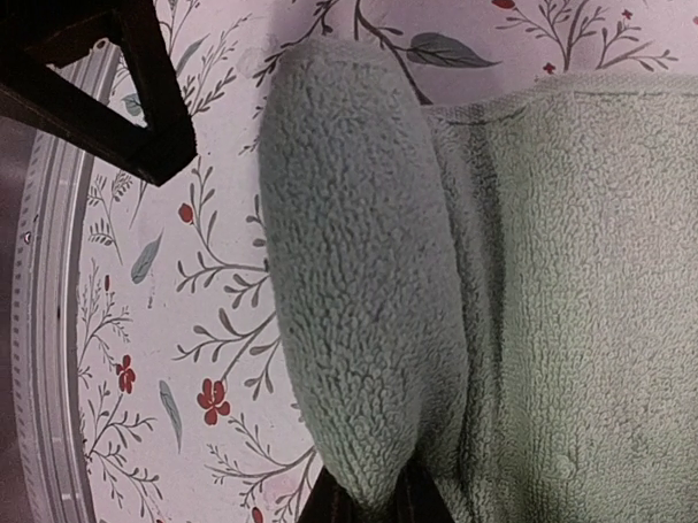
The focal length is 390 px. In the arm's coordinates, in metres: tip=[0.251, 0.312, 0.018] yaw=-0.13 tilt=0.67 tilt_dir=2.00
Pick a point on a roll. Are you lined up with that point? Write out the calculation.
Roll: pixel (358, 276)
Going straight down, the gripper lands at: (374, 461)
Gap right in the image ≈ 0.008 m, after correcting for the viewing angle (in raw pixels, the point is left of the landing spot)
Gap up in the image ≈ 0.046 m
Image right, in the arm's axes = (cos(yaw), sin(yaw)) = (cos(-0.13), sin(-0.13)) = (0.992, -0.130)
Image up, in the arm's axes = (-sin(yaw), cos(yaw)) = (0.130, 0.992)
Move = gap right × image right + gap up × image up = 0.008 × (0.992, -0.130) + 0.046 × (0.130, 0.992) = (0.014, 0.045) m
Target = tip + move = (0.251, 0.312) + (0.014, 0.045) = (0.265, 0.357) m
Length of the move = √(0.014² + 0.045²) = 0.047 m
Lined up (within 0.02 m)? 0.047 ≥ 0.02, so no
